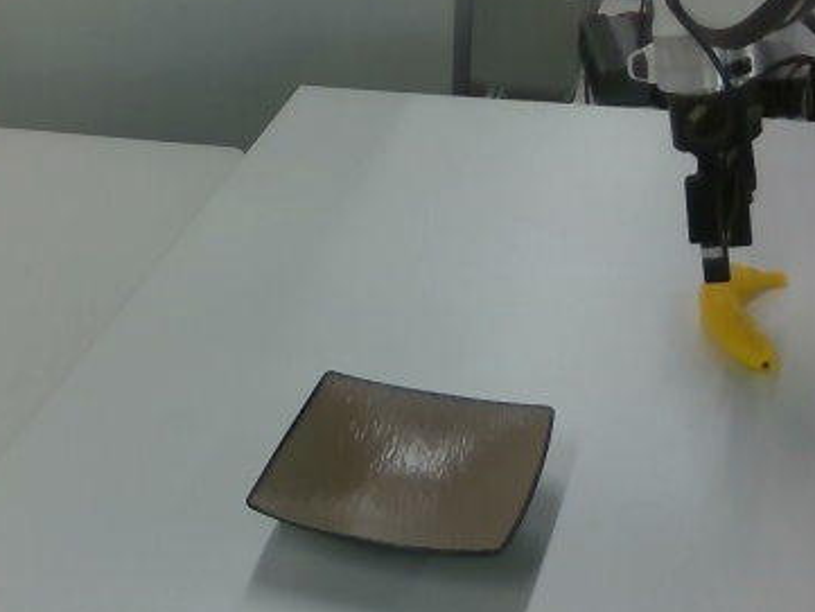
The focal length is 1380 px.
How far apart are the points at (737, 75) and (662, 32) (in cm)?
7.2
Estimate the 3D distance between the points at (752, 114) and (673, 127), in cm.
6.5
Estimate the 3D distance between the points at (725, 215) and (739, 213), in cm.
9.2
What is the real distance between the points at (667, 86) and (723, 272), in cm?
16.9
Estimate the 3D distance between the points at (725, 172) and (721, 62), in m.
0.100
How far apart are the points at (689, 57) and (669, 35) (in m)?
0.026
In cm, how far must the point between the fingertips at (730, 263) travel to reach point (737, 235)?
4.5
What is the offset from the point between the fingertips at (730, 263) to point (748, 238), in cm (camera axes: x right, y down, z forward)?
2.6, -2.7, 2.5
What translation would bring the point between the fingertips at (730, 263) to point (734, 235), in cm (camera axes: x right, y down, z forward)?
1.5, -3.0, 3.0
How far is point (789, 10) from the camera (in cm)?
101.3
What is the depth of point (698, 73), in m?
1.158
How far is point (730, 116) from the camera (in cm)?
117.4
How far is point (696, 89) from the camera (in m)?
1.165
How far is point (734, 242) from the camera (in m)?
1.299
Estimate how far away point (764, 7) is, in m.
1.010
